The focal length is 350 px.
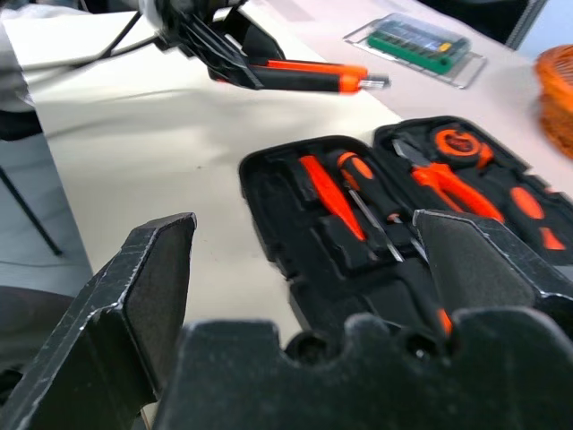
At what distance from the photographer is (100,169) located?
13.25 inches

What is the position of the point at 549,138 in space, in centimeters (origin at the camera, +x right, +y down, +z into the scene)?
(35.8, -10.2, 46.7)

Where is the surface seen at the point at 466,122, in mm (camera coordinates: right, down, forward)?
(215, -107, 406)

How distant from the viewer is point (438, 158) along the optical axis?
0.362 meters

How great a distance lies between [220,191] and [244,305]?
0.121 meters

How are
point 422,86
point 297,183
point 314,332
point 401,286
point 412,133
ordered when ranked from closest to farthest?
1. point 314,332
2. point 401,286
3. point 297,183
4. point 412,133
5. point 422,86

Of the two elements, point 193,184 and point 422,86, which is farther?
point 422,86

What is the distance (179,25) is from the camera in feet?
0.882

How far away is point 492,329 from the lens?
0.048 m

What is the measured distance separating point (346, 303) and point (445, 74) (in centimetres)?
47.3

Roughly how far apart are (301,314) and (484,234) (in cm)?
19.1

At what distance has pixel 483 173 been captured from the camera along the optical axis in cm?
36.2

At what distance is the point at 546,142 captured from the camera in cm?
47.0

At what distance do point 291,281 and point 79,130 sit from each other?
280 millimetres

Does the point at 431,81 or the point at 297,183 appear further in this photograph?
the point at 431,81

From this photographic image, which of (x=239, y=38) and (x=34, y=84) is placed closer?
(x=239, y=38)

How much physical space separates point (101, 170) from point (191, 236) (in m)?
0.278

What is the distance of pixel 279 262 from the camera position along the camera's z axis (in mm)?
271

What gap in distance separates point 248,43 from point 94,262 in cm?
21.8

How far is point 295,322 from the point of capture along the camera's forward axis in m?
0.259

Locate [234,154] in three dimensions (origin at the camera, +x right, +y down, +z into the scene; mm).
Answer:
(-49, -64, 376)

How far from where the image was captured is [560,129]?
430mm

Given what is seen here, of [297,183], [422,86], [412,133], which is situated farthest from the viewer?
[422,86]
